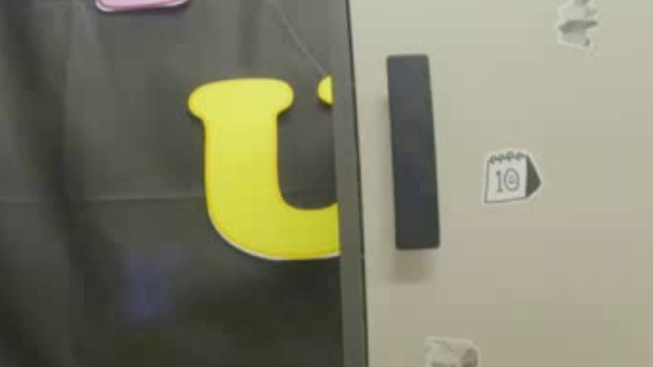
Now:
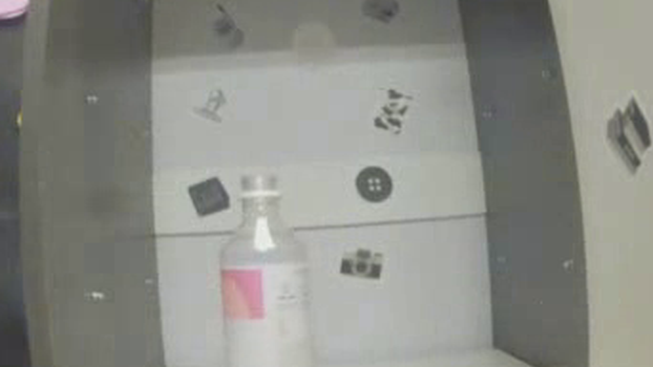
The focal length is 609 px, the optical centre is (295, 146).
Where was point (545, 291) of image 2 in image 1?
out of view
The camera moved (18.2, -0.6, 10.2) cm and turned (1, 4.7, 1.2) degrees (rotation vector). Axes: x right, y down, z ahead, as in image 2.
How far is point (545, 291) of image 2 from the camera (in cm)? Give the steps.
Match in image 1: out of view, so can't triangulate
Estimated depth ≈ 50.4 cm
